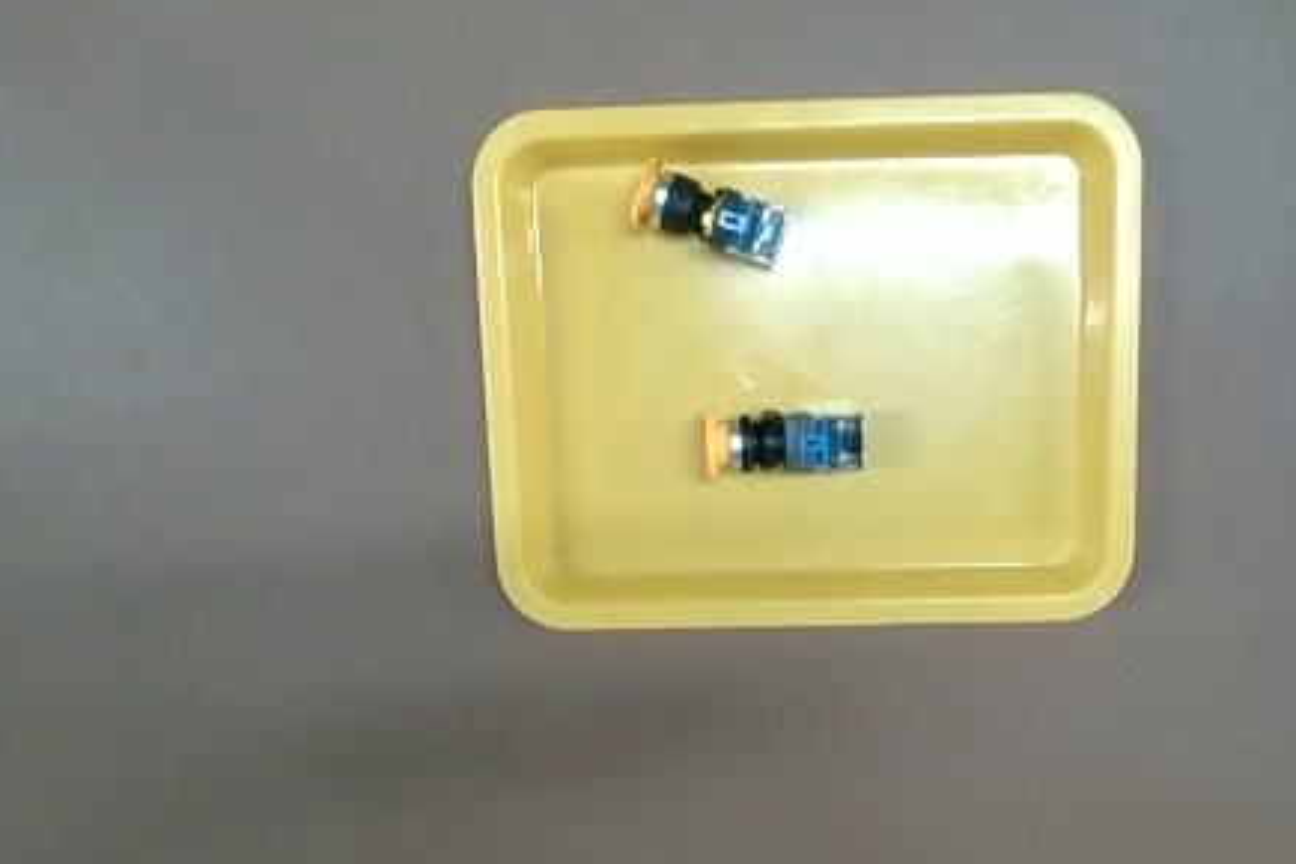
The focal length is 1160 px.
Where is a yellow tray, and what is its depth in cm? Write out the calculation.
Position in the image: (951, 293)
Edges: (487, 370), (1136, 355)
Size in pixels = √((1136 - 487)² + (370 - 355)²) = 649 px
True size ≈ 33.2 cm
Distance = focal length · true size / size in pixels = 1160 · 33.2 / 649 = 59.3 cm
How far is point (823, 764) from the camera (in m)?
0.65
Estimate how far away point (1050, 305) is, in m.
0.60
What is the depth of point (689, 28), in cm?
58.5
